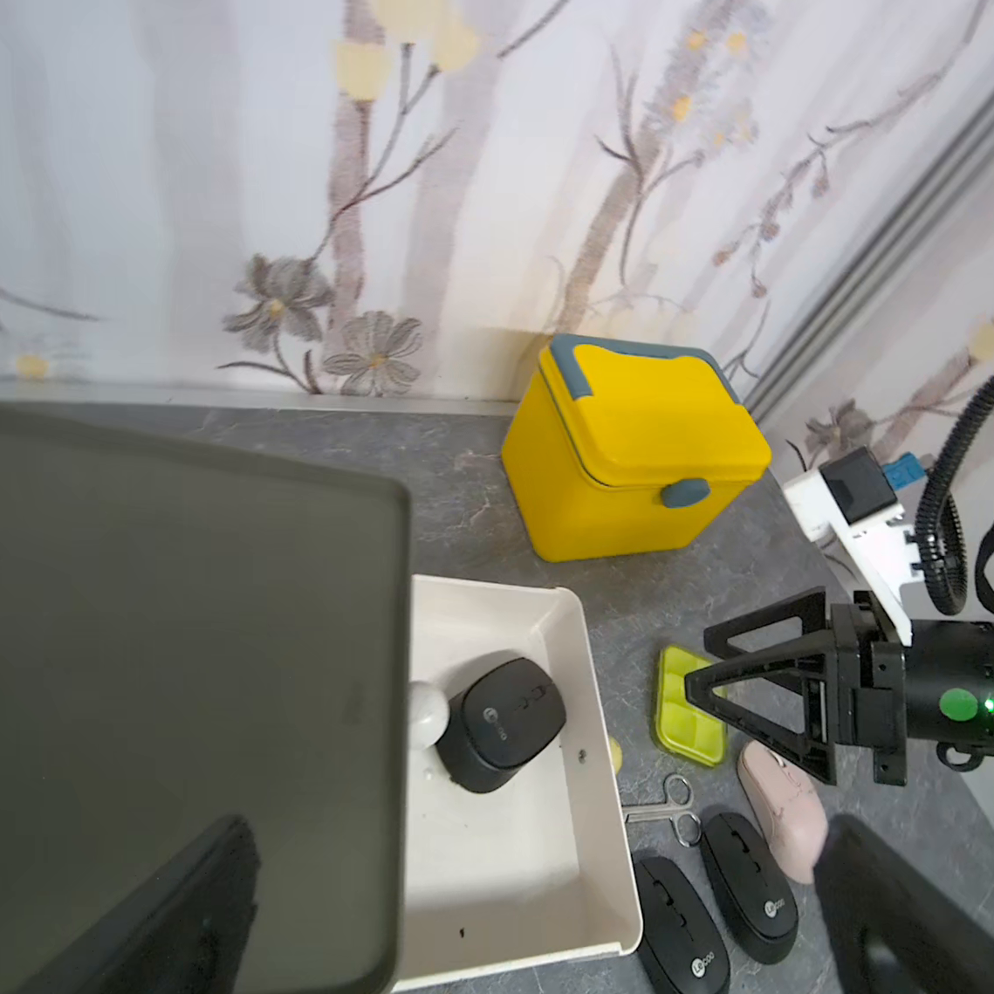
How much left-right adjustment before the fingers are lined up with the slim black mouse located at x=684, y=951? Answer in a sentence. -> Lining my fingers up with the slim black mouse located at x=684, y=951 takes a sideways move of 10.7 cm right.
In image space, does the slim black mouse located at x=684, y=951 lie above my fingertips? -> No.
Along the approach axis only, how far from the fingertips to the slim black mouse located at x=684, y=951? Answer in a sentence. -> The gripper's remaining advance to be level with the slim black mouse located at x=684, y=951 is 17.3 cm.
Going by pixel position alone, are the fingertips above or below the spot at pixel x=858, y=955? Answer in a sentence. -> The fingertips appear above the spot at pixel x=858, y=955 in the shot.
